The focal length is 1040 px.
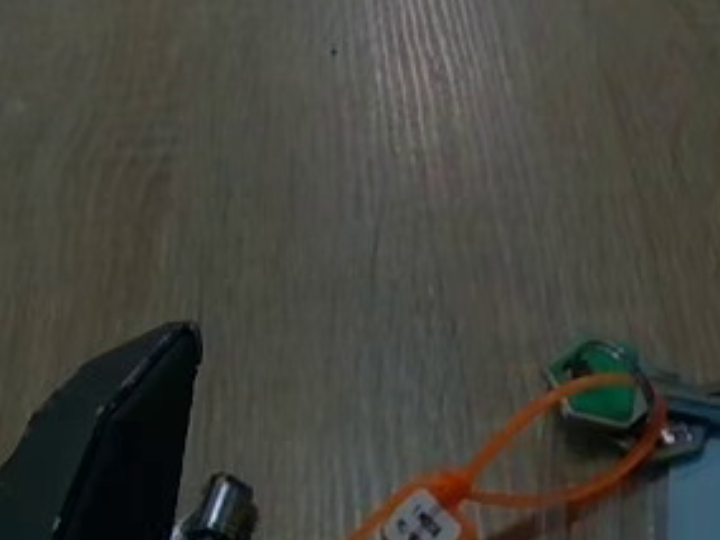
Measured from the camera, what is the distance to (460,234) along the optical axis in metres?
0.256

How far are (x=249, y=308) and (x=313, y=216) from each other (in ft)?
0.107

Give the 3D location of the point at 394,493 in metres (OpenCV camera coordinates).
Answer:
(0.007, 0.045, 0.209)

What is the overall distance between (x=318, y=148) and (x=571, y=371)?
10.5 cm

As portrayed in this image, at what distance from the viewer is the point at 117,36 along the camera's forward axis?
13.48 inches

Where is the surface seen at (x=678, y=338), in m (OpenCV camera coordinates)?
(0.070, 0.015, 0.225)

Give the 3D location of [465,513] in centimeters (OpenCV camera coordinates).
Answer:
(2.1, 4.8, 20.5)

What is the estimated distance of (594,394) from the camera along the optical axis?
209 mm

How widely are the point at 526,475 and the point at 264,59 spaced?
0.166 meters

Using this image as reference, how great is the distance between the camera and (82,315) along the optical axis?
25.6 cm

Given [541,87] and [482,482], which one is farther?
[541,87]

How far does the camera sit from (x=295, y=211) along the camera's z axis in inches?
10.67

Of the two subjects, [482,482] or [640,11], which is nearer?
[482,482]

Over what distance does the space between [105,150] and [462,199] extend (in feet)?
0.349

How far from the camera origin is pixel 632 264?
0.796ft

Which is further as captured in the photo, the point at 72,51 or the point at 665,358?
the point at 72,51

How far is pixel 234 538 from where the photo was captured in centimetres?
20.4

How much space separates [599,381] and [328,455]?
0.058m

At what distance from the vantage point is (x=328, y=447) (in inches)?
8.62

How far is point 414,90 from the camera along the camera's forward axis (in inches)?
11.73

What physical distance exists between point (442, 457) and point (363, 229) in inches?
2.79
